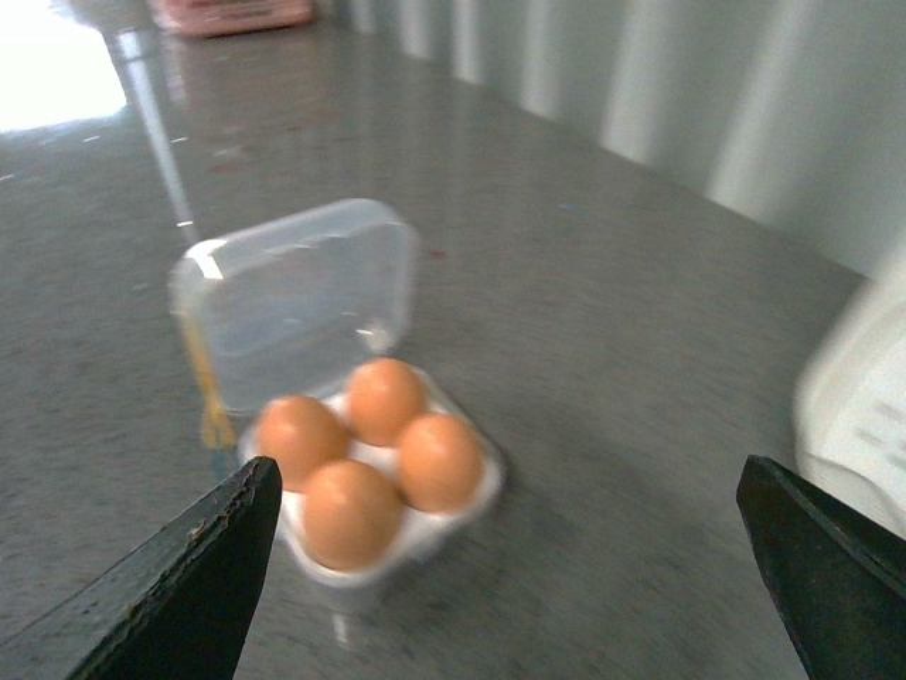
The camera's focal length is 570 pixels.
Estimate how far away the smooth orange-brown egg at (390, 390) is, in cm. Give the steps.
Actual size ≈ 4.0 cm
Opposite edges: (354, 430), (410, 368)
Size in pixels = √((410 - 354)² + (430 - 368)²) = 84 px
Distance from the camera = focal length · actual size / size in pixels = 570 · 4.0 / 84 = 27.1 cm
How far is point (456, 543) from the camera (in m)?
0.272
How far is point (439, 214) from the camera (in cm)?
52.3
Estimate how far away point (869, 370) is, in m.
0.227
